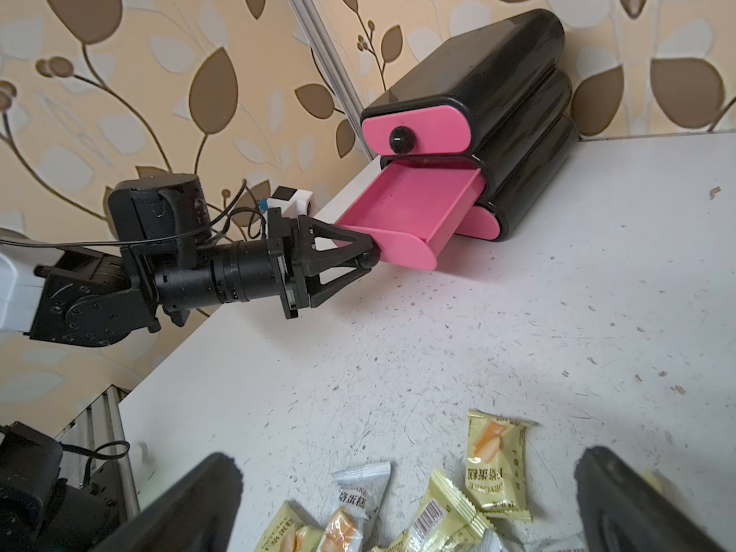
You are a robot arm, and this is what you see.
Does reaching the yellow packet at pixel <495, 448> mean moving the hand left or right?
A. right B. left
A. right
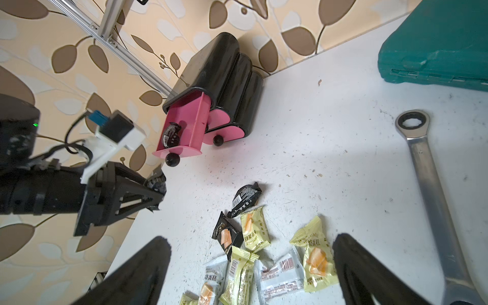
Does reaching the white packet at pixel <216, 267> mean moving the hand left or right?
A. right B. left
B. left
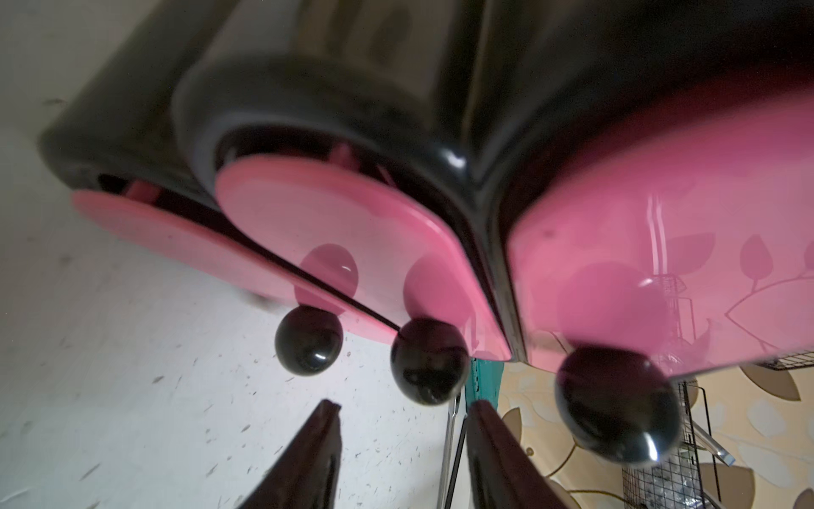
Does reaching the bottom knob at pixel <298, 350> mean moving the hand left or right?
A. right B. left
B. left
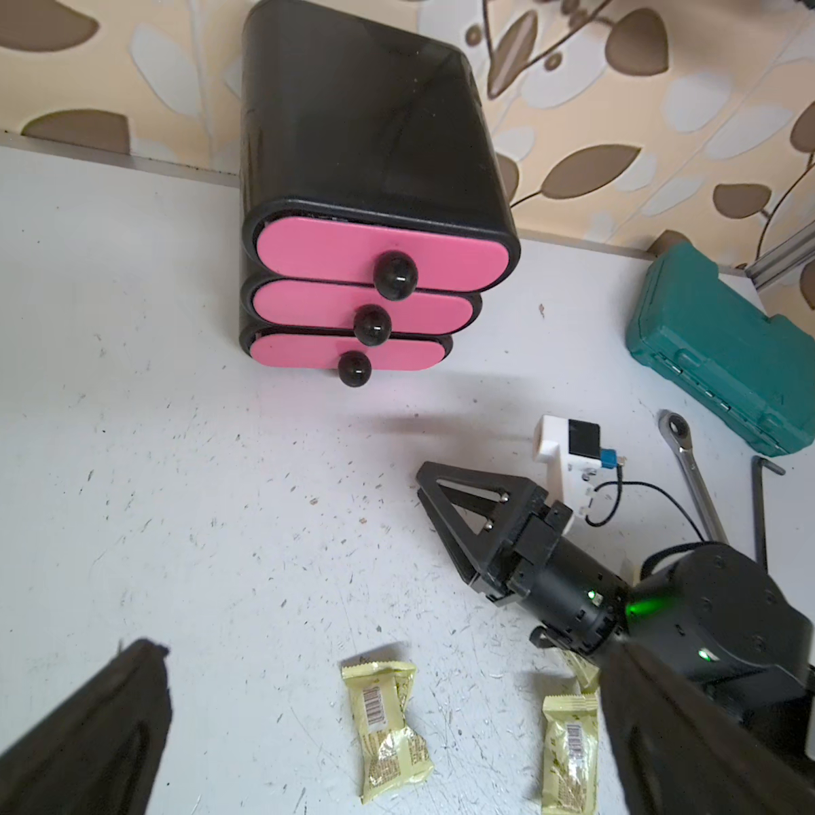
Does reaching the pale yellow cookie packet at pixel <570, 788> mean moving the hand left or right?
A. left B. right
B. right
